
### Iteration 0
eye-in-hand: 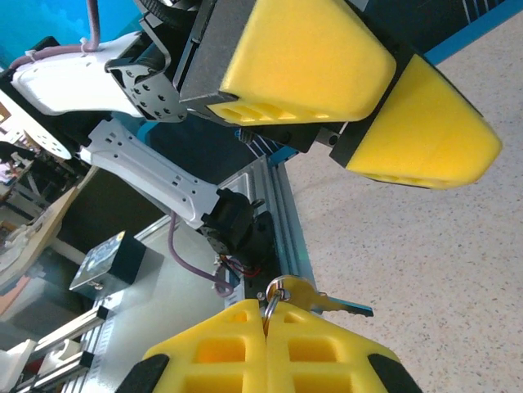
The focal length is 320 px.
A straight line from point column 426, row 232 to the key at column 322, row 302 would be 37.2 centimeters long.
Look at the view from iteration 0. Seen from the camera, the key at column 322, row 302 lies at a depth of 10.6 centimeters.
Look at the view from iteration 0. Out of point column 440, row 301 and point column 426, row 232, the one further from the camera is point column 426, row 232.

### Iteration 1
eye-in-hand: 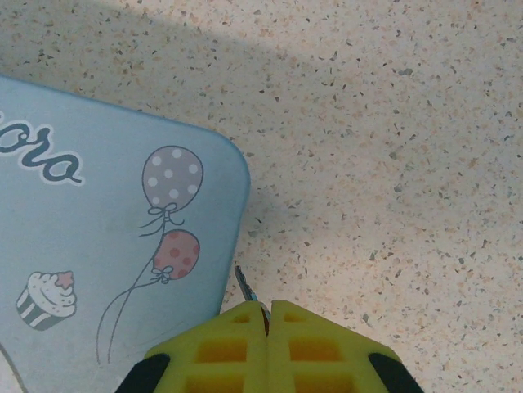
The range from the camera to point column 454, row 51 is 16.7 centimeters.
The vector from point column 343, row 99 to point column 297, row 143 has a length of 3.3 centimeters.

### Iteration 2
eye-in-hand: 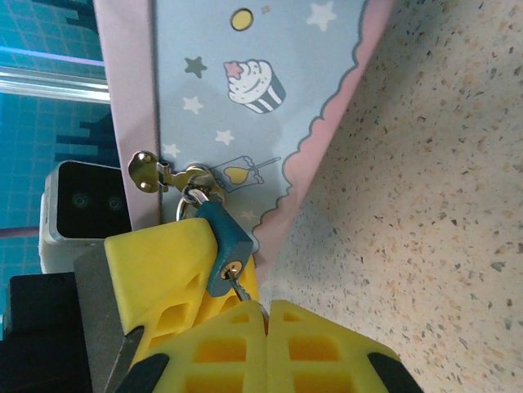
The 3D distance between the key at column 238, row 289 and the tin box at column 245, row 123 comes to 5.6 centimeters.
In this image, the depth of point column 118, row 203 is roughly 17.6 centimeters.
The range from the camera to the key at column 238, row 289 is 11.1 centimeters.
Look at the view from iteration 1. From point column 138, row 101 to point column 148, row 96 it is 0.5 centimeters.
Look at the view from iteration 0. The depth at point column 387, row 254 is 43.7 centimeters.

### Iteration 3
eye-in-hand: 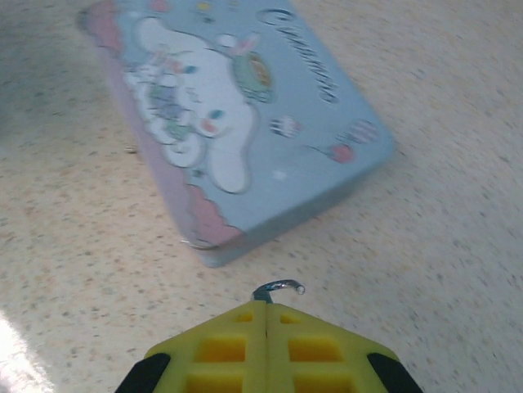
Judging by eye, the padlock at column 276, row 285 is 21.7 centimeters from the camera.
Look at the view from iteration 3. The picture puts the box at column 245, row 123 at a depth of 17.7 centimeters.
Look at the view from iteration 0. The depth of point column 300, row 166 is 69.3 centimeters.
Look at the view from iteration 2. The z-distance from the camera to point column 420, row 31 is 13.8 centimeters.
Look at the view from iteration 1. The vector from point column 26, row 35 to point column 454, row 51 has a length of 21.6 centimeters.
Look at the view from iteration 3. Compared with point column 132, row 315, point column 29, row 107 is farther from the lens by 4.6 centimeters.
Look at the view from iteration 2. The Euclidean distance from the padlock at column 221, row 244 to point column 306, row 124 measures 4.6 centimeters.
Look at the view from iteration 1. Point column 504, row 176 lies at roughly 16.9 centimeters from the camera.
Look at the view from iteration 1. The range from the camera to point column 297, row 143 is 16.1 centimeters.
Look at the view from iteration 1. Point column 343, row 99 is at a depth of 16.3 centimeters.
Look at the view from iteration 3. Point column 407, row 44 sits 31.3 centimeters from the camera.
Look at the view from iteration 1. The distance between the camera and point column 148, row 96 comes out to 15.6 centimeters.
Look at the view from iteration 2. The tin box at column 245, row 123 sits 10.2 centimeters from the camera.
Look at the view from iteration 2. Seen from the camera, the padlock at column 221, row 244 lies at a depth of 10.4 centimeters.
